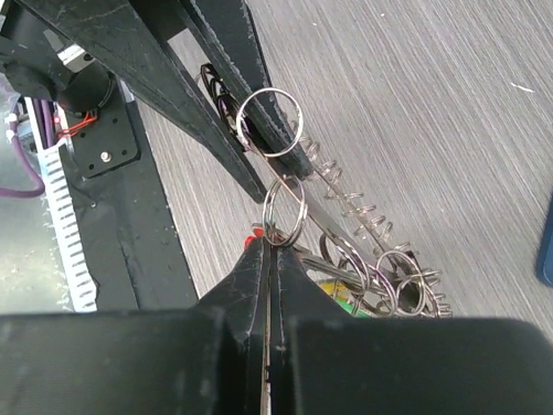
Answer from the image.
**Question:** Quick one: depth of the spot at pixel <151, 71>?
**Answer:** Roughly 0.123 m.

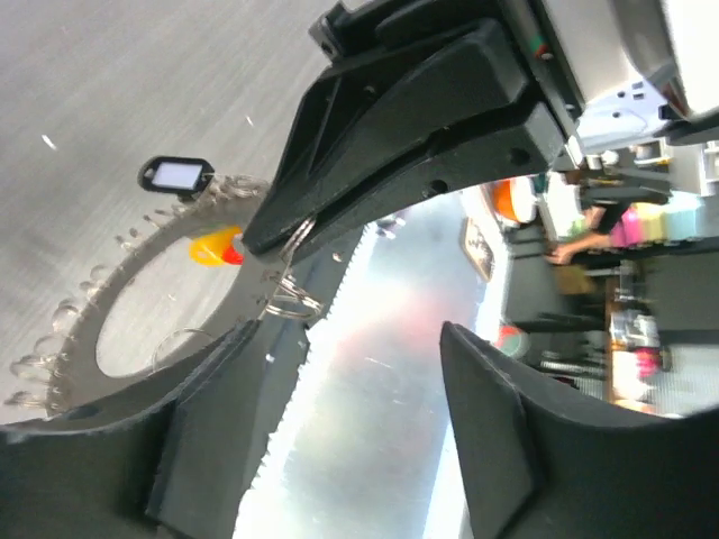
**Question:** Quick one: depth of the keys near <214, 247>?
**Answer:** Roughly 0.217 m.

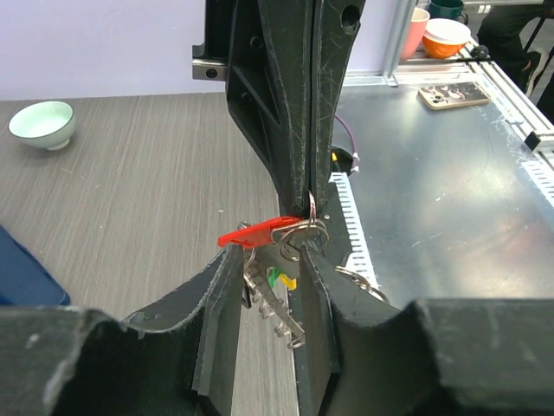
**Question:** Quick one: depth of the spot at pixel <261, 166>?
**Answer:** Roughly 0.628 m.

